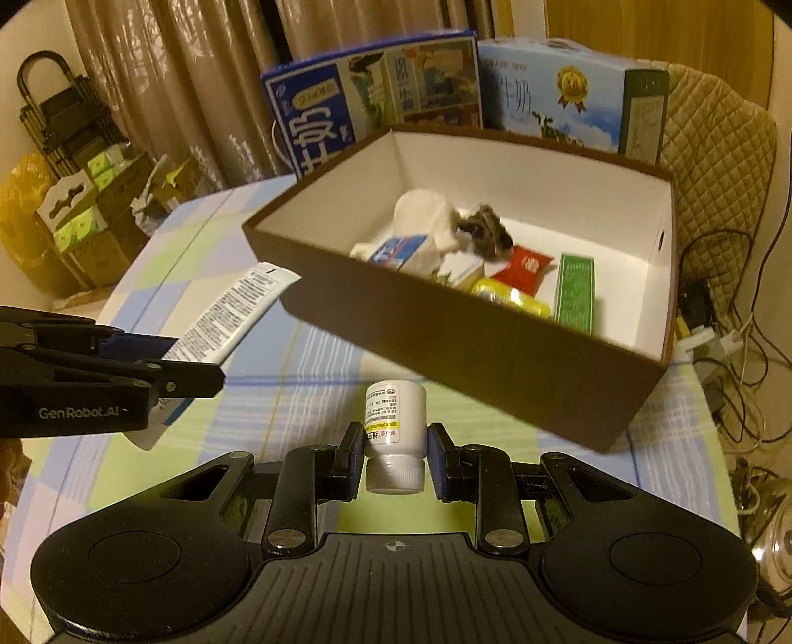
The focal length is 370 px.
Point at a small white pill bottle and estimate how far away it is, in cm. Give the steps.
Location: (394, 403)
Opposite edges: (394, 380), (396, 494)
Span in pixels = sqrt((396 - 394)^2 + (494 - 380)^2) = 114 px
Physical span ≈ 4.4 cm
Distance from the camera = focal length * physical span / span in pixels = 370 * 4.4 / 114 = 14.3 cm
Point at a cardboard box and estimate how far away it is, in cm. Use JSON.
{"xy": [603, 206], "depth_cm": 33.2}
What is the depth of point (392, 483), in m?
0.130
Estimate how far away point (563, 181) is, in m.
0.340
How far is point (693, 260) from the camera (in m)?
0.569
